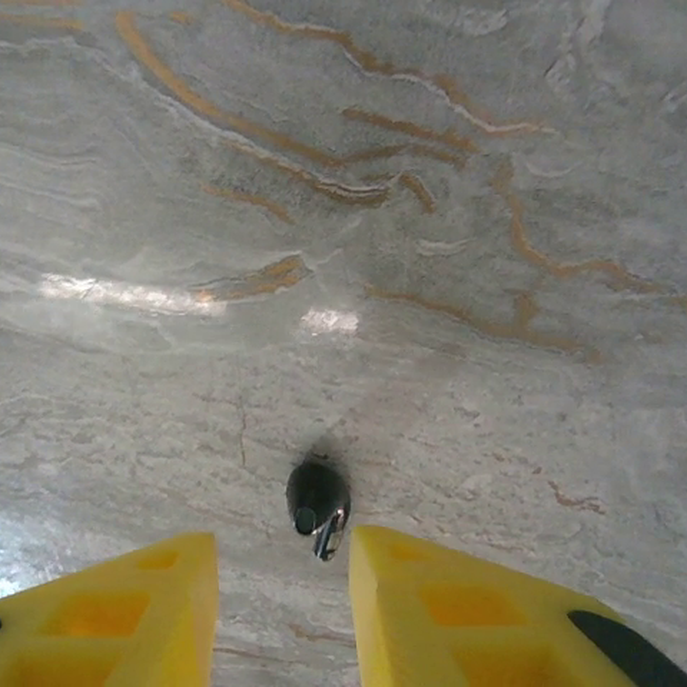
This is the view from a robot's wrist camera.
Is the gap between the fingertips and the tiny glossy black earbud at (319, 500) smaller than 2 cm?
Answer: No.
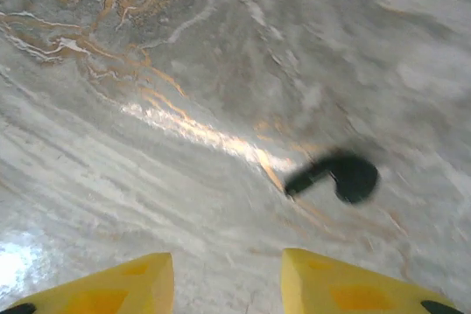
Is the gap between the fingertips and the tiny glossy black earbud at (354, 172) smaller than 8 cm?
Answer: Yes.
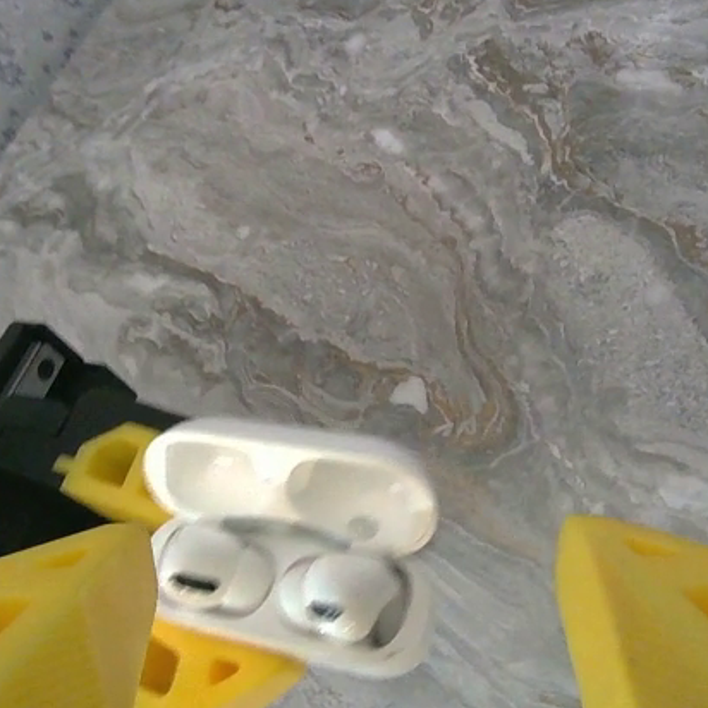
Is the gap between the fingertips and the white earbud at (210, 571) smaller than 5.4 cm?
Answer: Yes.
